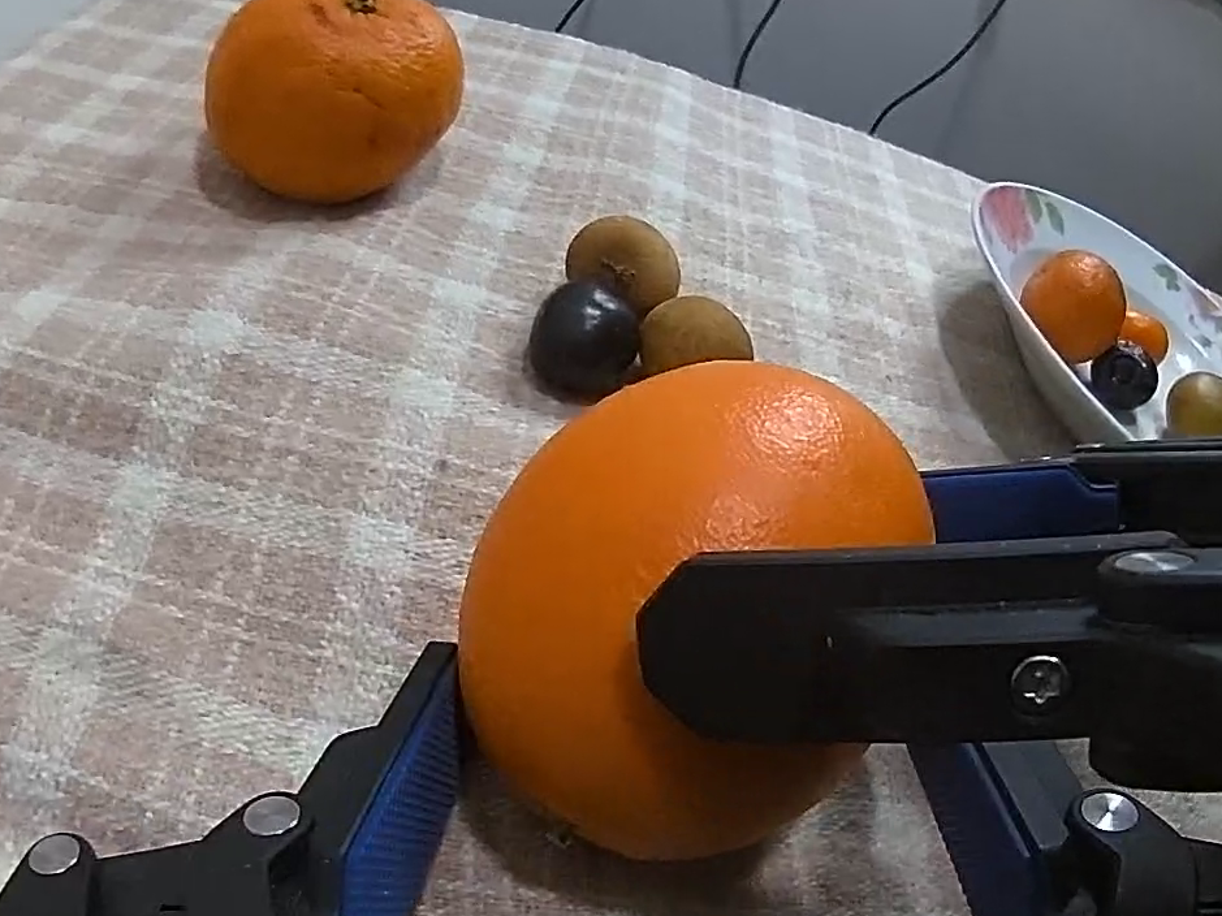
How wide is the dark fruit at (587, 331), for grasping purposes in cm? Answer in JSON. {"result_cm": 2.4}
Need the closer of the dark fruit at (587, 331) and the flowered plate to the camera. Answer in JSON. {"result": "dark fruit"}
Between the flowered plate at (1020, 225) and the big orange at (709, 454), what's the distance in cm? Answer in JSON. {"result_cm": 23.8}
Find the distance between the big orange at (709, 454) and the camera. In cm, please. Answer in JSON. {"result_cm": 9.5}
